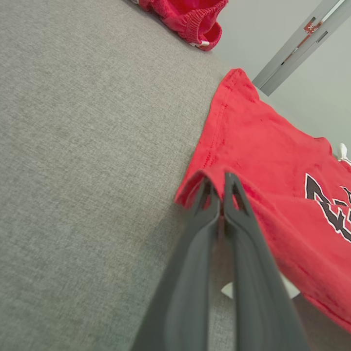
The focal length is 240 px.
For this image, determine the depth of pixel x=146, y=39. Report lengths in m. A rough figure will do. Approx. 0.28 meters.
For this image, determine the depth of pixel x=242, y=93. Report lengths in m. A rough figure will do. Approx. 0.30 meters.
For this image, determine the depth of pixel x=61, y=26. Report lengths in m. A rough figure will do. Approx. 0.22 meters.
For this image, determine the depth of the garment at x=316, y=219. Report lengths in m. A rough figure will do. Approx. 0.22 meters.
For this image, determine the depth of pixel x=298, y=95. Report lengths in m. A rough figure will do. Approx. 0.68 meters.
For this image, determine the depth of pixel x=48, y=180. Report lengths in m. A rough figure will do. Approx. 0.14 meters.
